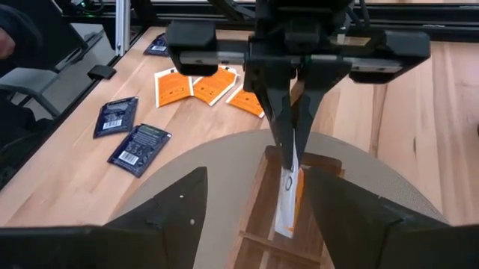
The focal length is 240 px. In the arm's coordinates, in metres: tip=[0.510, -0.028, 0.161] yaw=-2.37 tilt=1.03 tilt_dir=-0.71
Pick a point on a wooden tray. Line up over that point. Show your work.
Wooden tray: pixel (288, 257)
Going straight down, the gripper lands at: (271, 243)
Error right in the image ~ 0.013 m
Error up in the image ~ -0.007 m
Image right, in the arm's axes = (cos(yaw), sin(yaw)) = (cos(-2.37), sin(-2.37)) = (-0.717, -0.697)
Image up, in the arm's axes = (-sin(yaw), cos(yaw)) = (0.697, -0.717)
Move = error right * image right + error up * image up = 0.013 * (-0.717, -0.697) + (-0.007) * (0.697, -0.717) = (-0.014, -0.004) m
New position = tip + move = (0.510, -0.028) + (-0.014, -0.004) = (0.496, -0.032) m
Length of the move = sqrt((-0.014)**2 + (-0.004)**2) = 0.015 m
Lined up to begin with (within 0.02 m)? 0.015 < 0.02, so yes
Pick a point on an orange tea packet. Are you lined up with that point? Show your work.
Orange tea packet: pixel (243, 99)
Going straight down, the gripper lands at: (271, 243)
Error right in the image ~ -0.026 m
Error up in the image ~ 0.217 m
Image right, in the arm's axes = (cos(yaw), sin(yaw)) = (cos(-2.37), sin(-2.37)) = (-0.717, -0.697)
Image up, in the arm's axes = (-sin(yaw), cos(yaw)) = (0.697, -0.717)
Move = error right * image right + error up * image up = -0.026 * (-0.717, -0.697) + 0.217 * (0.697, -0.717) = (0.170, -0.137) m
New position = tip + move = (0.510, -0.028) + (0.170, -0.137) = (0.680, -0.165) m
Length of the move = sqrt(0.170**2 + (-0.137)**2) = 0.218 m
Lined up (within 0.02 m)? 0.218 >= 0.02, so no
